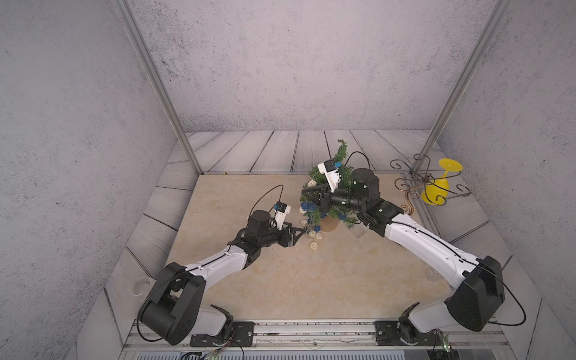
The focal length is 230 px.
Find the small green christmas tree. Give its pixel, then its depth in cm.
(329, 221), 97.4 cm
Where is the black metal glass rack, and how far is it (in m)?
(418, 172), 1.242 m
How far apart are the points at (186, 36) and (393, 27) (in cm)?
71.7
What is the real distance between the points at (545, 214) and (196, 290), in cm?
89.5
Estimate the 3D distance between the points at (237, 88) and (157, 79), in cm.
29.7
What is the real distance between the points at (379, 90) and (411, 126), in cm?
25.9
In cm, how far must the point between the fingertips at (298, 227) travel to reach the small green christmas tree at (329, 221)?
18.1
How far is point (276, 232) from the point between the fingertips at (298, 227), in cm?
12.0
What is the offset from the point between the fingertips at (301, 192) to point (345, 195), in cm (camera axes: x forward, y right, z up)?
-7.4, 12.0, -0.7
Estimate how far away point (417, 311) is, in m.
0.623
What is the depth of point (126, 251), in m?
0.731
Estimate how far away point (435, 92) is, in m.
0.942
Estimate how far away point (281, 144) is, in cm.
114.1
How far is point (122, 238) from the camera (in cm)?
71.4
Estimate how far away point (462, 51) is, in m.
0.828
